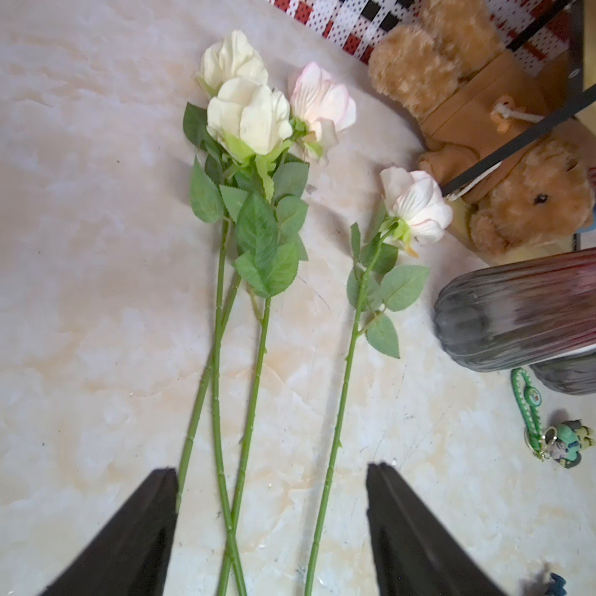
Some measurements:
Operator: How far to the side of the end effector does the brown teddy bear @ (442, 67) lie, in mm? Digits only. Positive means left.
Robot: -189
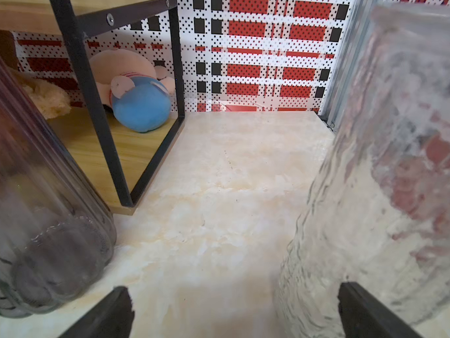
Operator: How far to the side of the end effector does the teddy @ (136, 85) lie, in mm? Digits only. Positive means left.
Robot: 139
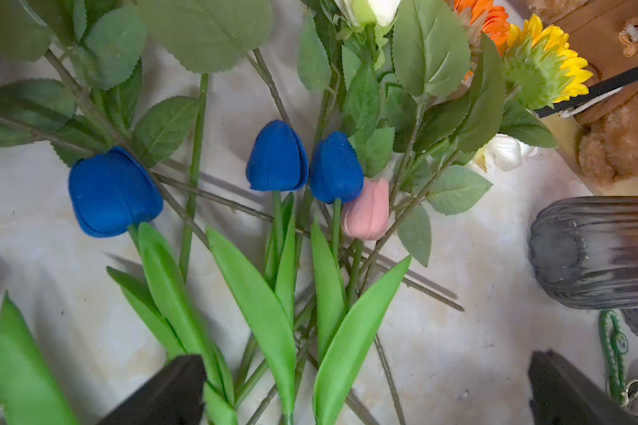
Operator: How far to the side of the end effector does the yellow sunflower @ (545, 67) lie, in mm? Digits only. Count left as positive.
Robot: -156
